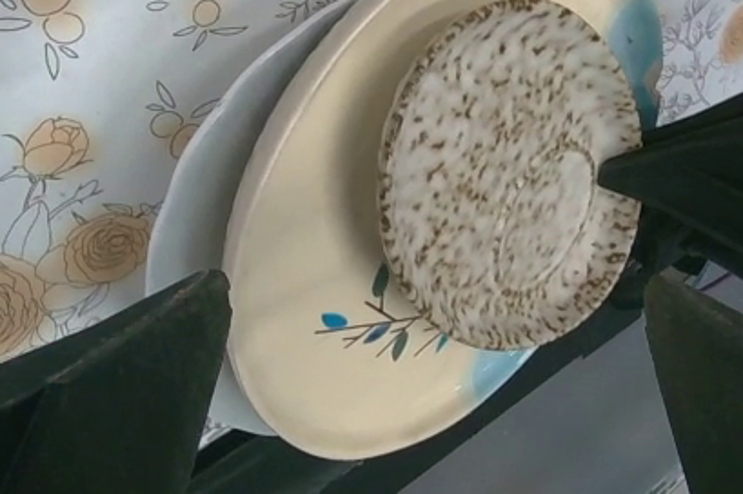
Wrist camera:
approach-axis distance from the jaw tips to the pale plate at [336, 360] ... 3 cm
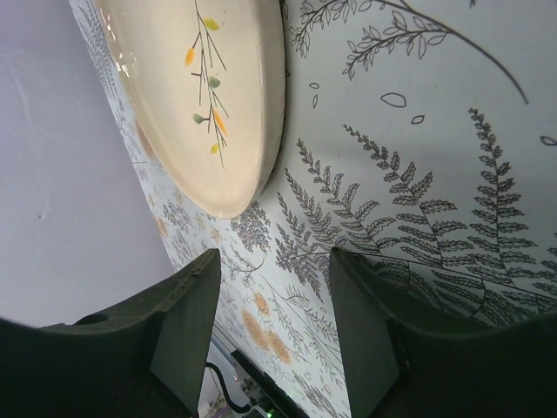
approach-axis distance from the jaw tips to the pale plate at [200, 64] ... 8 cm
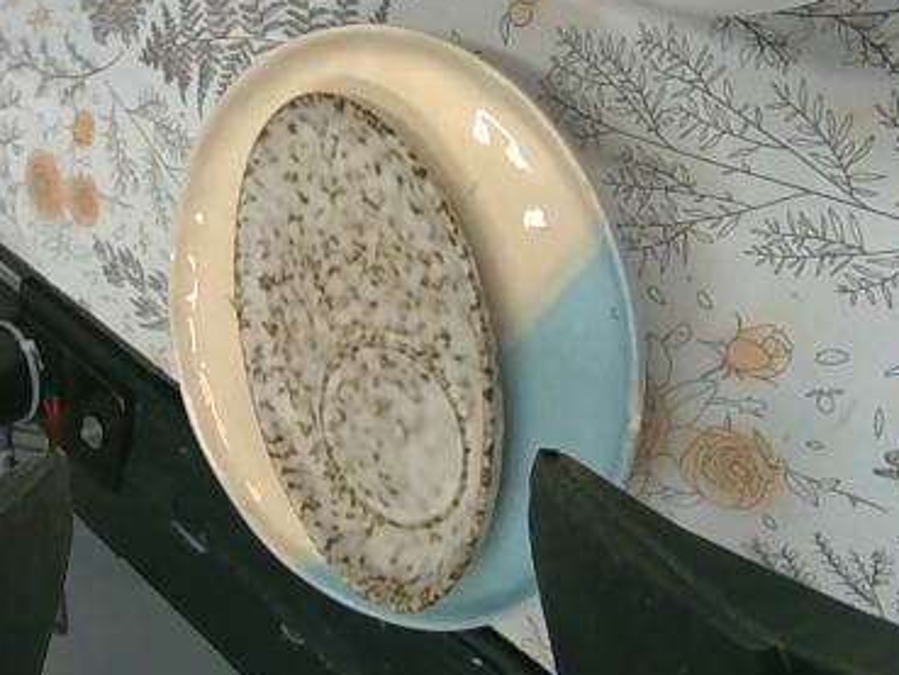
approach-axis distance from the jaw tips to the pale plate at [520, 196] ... 13 cm
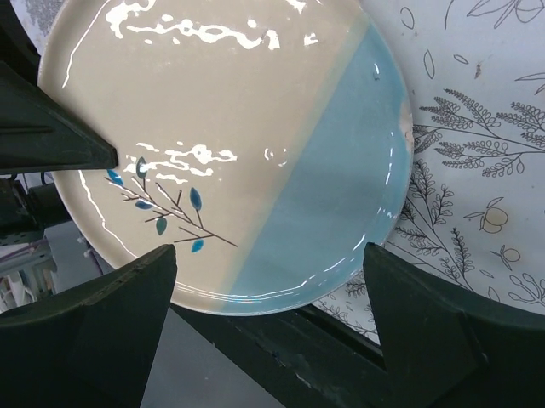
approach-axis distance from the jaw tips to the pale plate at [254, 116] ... 7 cm
